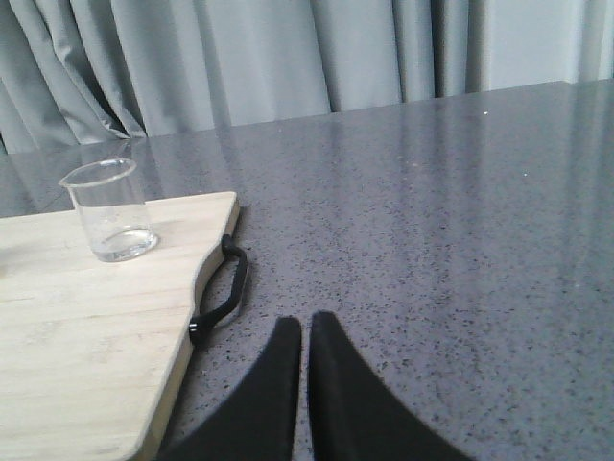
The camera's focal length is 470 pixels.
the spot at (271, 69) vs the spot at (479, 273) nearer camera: the spot at (479, 273)
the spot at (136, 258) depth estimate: 330 mm
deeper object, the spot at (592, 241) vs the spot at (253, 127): the spot at (253, 127)
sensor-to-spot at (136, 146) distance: 697 mm
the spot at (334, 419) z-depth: 71 mm
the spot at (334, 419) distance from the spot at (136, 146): 692 mm
